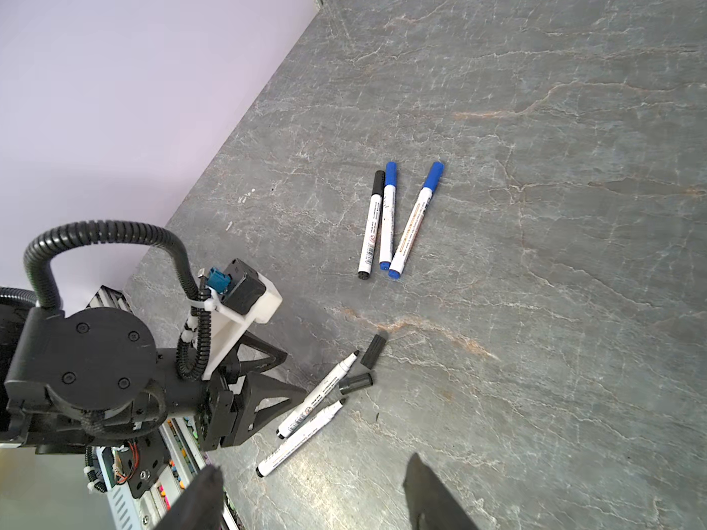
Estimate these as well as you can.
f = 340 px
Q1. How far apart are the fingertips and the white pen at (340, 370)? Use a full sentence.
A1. The separation between the fingertips and the white pen at (340, 370) measures 280 millimetres.

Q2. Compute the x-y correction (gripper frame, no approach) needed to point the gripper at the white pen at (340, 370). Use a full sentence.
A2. It's 33 millimetres right and 152 millimetres down in the gripper's frame.

